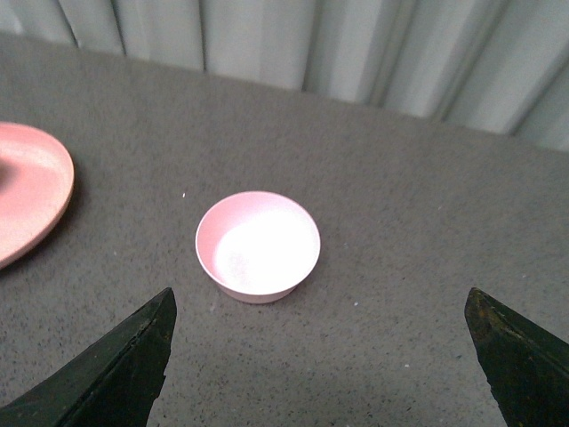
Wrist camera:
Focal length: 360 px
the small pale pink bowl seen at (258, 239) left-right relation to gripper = left
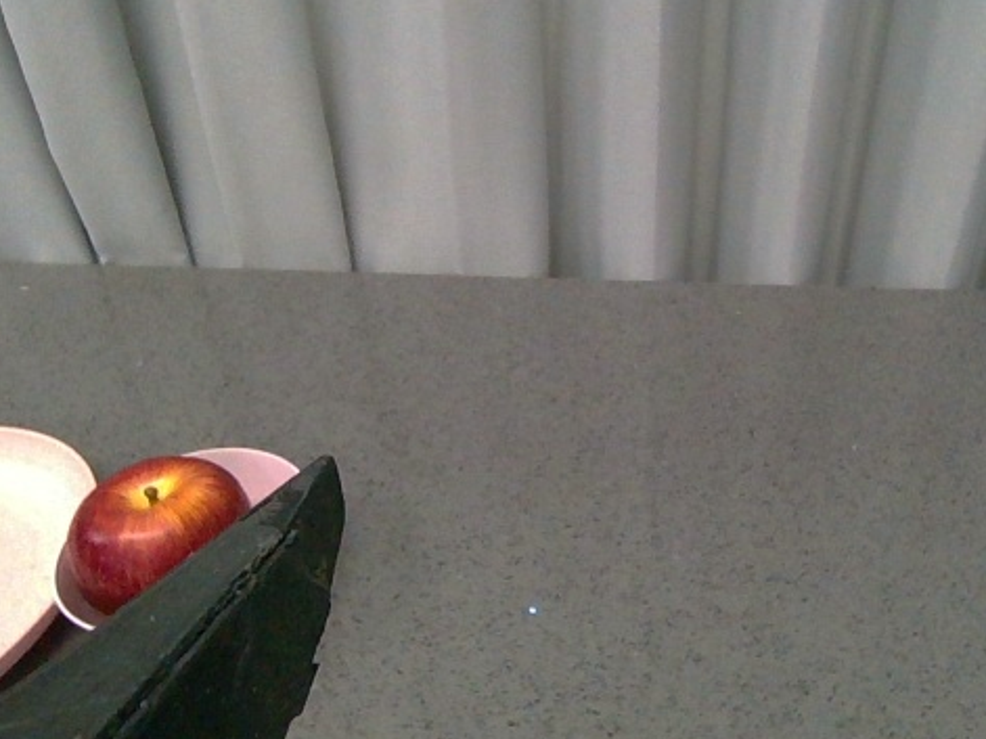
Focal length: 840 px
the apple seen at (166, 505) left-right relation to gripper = left
